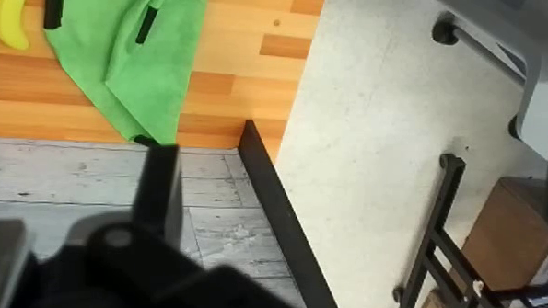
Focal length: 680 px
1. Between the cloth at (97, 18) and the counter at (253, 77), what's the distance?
0.19 m.
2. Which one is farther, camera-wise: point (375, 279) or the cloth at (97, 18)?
Point (375, 279).
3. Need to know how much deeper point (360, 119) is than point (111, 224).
1.43 m.
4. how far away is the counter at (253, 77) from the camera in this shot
0.80 m.
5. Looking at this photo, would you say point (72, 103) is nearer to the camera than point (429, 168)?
Yes.
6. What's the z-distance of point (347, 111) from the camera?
1.53 m.
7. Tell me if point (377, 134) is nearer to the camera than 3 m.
Yes.
